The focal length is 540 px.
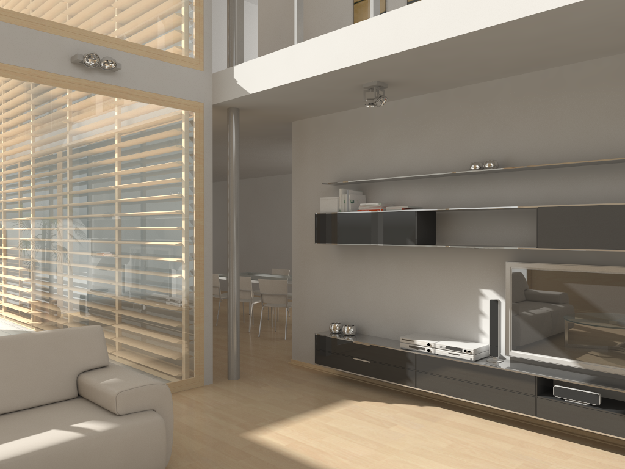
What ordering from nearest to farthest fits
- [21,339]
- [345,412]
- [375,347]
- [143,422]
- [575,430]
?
[143,422] < [21,339] < [575,430] < [345,412] < [375,347]

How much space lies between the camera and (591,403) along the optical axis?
3607 mm

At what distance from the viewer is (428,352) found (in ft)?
14.8

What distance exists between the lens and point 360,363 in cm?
498

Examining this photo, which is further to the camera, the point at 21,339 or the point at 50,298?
the point at 50,298

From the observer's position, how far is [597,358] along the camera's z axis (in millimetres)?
3758

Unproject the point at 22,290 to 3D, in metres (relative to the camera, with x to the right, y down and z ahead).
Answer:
(-2.16, 0.42, 4.04)

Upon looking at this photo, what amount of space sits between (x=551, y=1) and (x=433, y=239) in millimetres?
2217

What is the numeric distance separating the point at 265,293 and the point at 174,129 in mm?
3202

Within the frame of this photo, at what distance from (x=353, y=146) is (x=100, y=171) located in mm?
2388

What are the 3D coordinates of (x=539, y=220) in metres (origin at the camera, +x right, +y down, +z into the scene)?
(1.60, -0.10, 3.82)

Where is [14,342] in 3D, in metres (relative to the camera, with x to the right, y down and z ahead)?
(-1.79, 0.65, 3.26)

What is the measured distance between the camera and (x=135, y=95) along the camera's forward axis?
15.3ft

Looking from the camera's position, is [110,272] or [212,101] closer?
[110,272]

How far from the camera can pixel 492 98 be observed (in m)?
4.39

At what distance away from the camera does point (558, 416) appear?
3737mm

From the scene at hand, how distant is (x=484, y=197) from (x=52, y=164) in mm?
3439

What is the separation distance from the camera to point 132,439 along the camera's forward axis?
9.81ft

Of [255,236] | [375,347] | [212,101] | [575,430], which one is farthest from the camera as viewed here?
[255,236]

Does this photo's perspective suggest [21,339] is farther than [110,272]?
No

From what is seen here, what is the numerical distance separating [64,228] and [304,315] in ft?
8.76

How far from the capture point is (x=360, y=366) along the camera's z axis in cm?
498

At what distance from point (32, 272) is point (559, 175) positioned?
401 cm
